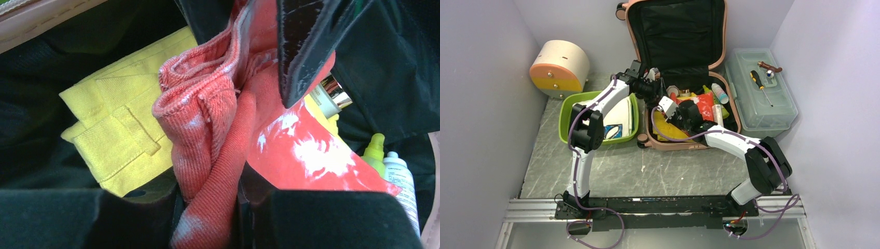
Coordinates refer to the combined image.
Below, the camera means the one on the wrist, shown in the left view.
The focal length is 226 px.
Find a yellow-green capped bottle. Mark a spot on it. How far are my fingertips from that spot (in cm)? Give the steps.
Where the fingertips would meet: at (215, 151), depth ≈ 14.9 cm
Yellow-green capped bottle: at (375, 150), depth ≈ 31.3 cm
Ahead = object depth - fingertip depth = 31.3 - 14.9 = 16.4 cm
Right of the fingertips ≈ 21.7 cm
Down from the fingertips ≈ 1.9 cm
Total distance = sqrt(ahead^2 + right^2 + down^2) = sqrt(16.4^2 + 21.7^2 + 1.9^2) = 27.3 cm
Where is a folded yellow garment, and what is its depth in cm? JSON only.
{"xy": [119, 140], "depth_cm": 17.5}
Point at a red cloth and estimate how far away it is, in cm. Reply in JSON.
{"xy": [207, 119], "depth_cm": 8.1}
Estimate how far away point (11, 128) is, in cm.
13.8
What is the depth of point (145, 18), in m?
0.182
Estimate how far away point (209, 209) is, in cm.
7.7
